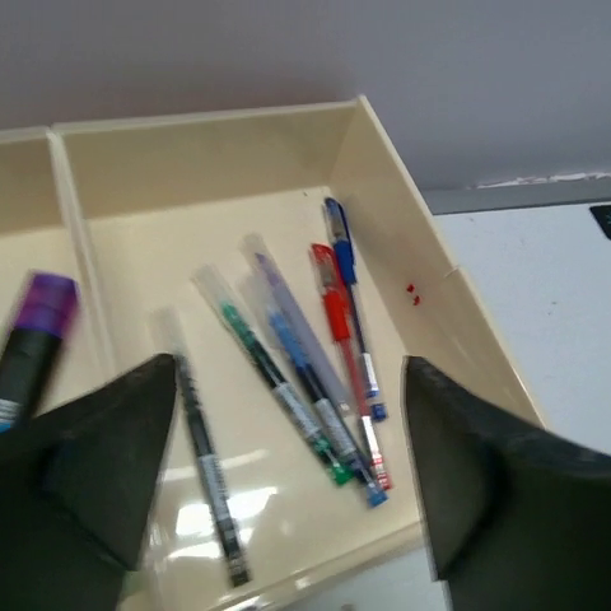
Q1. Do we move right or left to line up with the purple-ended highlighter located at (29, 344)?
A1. Left

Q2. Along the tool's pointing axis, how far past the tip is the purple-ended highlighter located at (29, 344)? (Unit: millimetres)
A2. Approx. 56 millimeters

